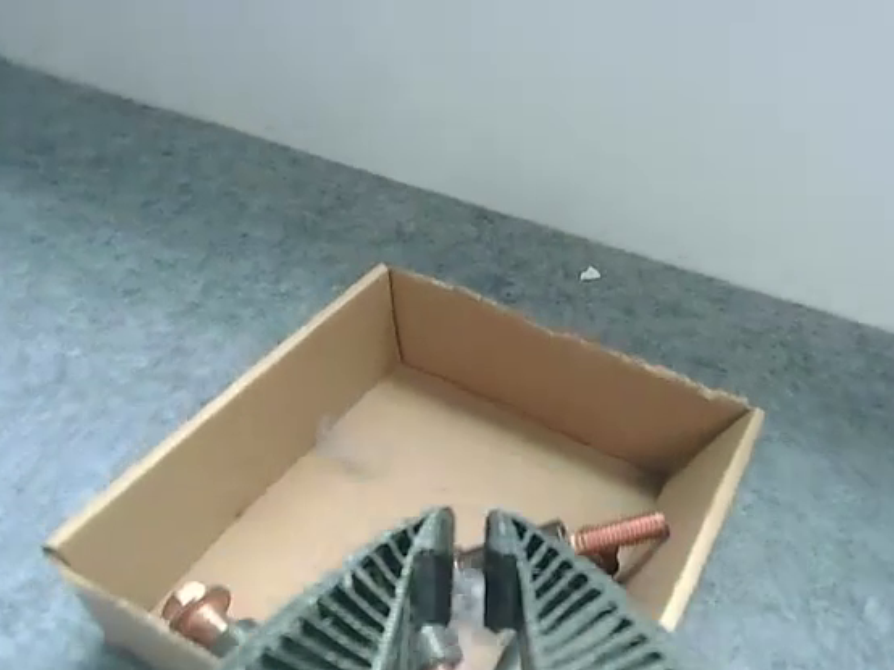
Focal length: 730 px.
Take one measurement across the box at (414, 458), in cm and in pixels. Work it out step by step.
Actual size ≈ 19.4 cm
Endpoints: (104, 492), (760, 421)
Size in pixels = √((760 − 104)² + (492 − 421)²) = 660 px
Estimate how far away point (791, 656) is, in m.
0.233
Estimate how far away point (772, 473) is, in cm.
28.7
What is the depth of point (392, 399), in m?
0.298
